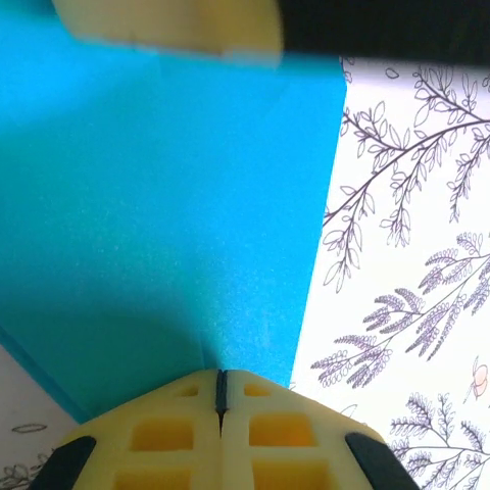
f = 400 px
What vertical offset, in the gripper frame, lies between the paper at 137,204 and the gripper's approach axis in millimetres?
Up by 44 mm.
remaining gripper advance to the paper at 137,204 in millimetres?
Approx. 6 mm.
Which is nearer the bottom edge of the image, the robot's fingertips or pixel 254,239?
The robot's fingertips.
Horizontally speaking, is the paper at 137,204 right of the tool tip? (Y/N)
N.
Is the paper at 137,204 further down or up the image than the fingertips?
Up.
